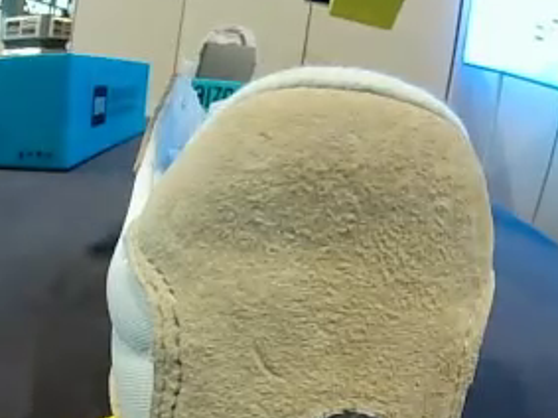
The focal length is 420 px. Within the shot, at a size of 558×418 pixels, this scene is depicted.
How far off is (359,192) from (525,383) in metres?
0.198

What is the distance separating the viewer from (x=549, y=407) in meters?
0.164

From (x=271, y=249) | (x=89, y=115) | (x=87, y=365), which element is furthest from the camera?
(x=89, y=115)

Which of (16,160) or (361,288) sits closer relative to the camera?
(361,288)

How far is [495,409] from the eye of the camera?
0.532ft

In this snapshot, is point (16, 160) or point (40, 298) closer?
point (40, 298)

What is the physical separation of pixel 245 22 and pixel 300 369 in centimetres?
249.7

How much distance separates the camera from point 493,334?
0.759 ft

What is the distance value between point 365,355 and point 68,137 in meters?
0.474

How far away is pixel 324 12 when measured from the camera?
2.125 metres

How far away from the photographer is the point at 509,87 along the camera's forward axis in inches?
84.49

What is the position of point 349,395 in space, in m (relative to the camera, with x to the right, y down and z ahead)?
(0.011, 0.029, 0.060)

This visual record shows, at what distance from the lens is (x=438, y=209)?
0.206ft

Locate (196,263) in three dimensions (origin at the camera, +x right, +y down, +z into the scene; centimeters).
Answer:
(-1.3, 0.8, 6.3)

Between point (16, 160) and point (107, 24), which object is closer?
point (16, 160)

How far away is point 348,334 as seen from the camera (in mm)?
61

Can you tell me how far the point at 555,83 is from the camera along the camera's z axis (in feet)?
5.238

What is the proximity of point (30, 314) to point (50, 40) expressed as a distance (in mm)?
4513

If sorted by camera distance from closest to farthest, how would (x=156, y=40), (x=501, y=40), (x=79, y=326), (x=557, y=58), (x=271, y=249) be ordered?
(x=271, y=249) < (x=79, y=326) < (x=557, y=58) < (x=501, y=40) < (x=156, y=40)

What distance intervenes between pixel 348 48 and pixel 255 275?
7.556 ft

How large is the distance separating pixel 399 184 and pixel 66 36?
4.653 meters

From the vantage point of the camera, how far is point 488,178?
2299 millimetres

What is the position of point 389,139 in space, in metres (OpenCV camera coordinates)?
(0.016, -0.011, 0.060)
